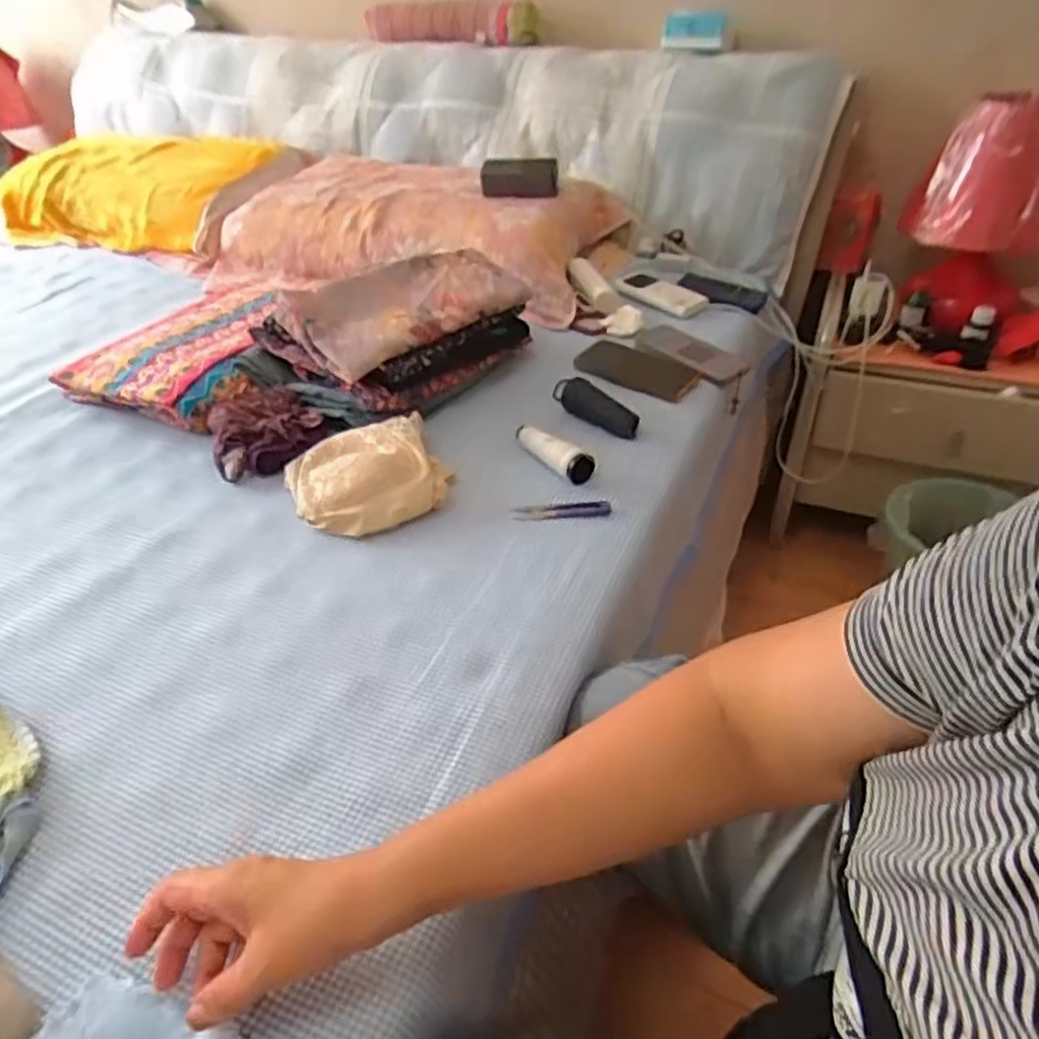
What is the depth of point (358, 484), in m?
0.742
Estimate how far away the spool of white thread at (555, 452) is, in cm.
82.3
